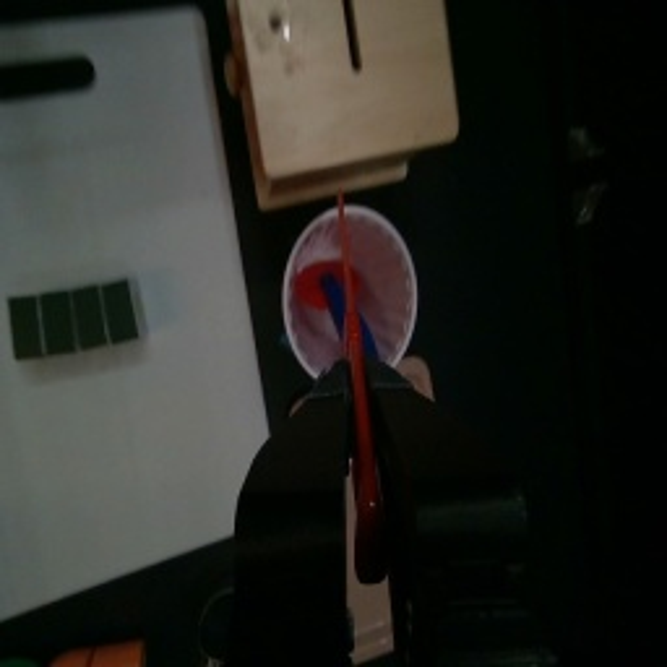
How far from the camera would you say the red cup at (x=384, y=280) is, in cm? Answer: 33.5 centimeters
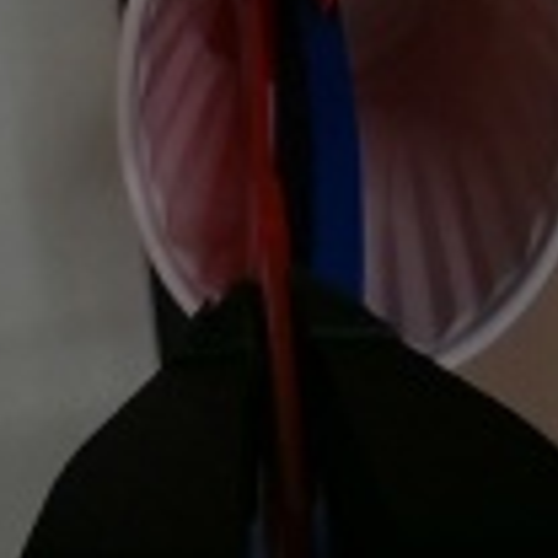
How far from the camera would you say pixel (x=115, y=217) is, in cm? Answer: 28.8 centimeters
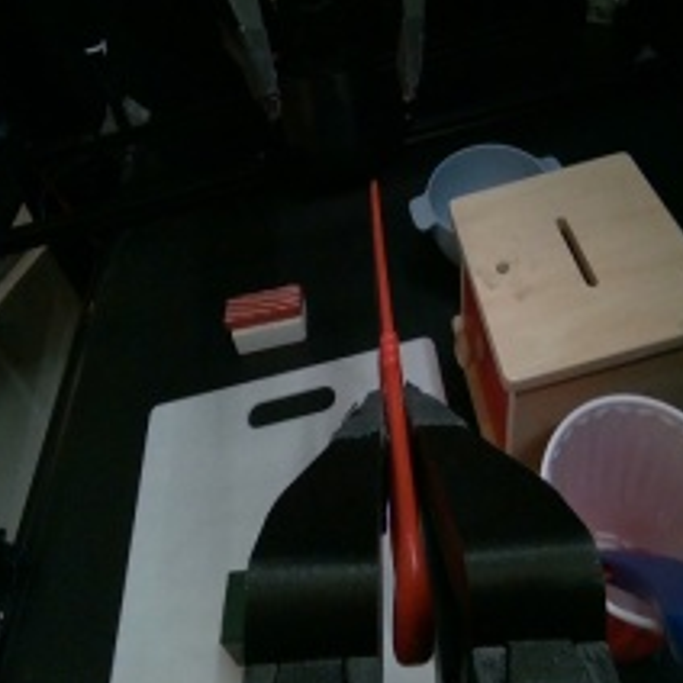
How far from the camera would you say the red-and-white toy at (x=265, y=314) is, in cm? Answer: 48.7 centimeters
